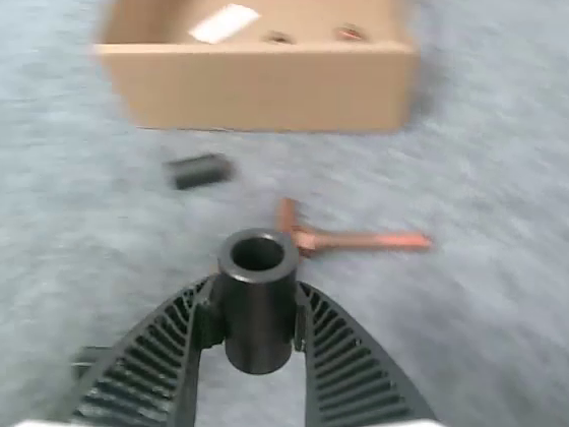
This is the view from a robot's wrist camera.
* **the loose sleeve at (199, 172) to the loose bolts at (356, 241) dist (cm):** 10.6
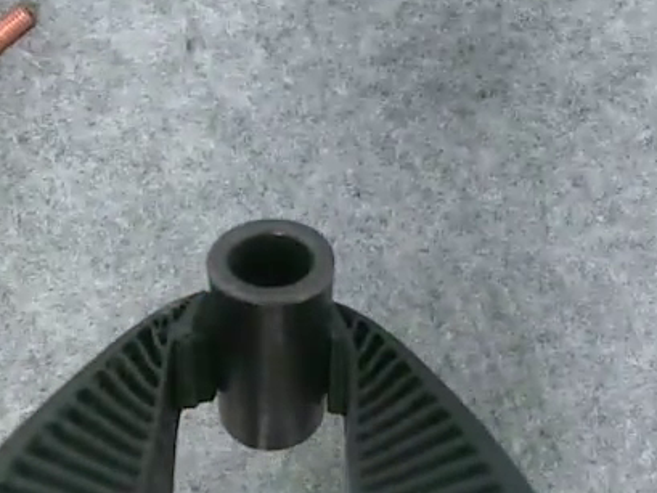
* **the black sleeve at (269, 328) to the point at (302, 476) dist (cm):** 16.4
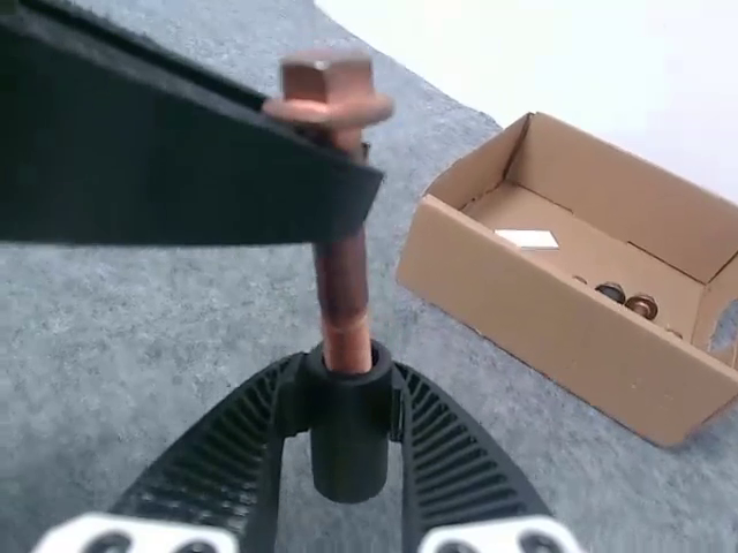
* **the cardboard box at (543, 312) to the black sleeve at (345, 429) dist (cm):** 19.6
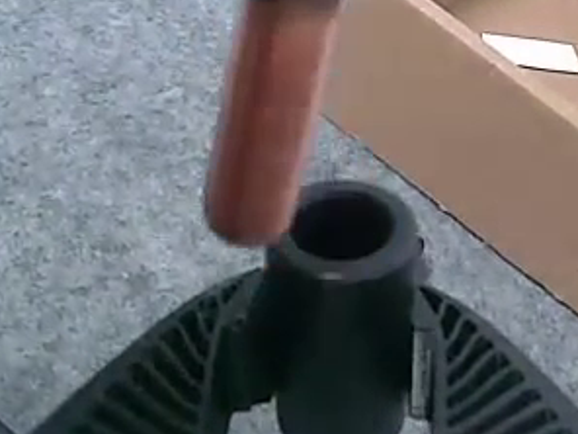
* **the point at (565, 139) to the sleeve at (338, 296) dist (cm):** 18.5
